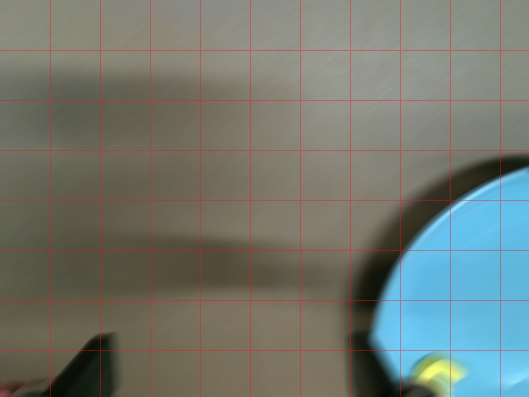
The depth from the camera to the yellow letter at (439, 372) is 245 mm.
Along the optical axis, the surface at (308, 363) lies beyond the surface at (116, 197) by 37 mm.
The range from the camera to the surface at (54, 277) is 224 mm.
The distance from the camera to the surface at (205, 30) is 193 mm.
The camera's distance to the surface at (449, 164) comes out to 219 mm.
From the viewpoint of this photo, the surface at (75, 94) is 197 mm away.
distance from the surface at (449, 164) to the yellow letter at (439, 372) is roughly 128 mm
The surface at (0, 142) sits 201 mm from the camera.
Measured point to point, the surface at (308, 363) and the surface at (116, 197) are 154 mm apart.
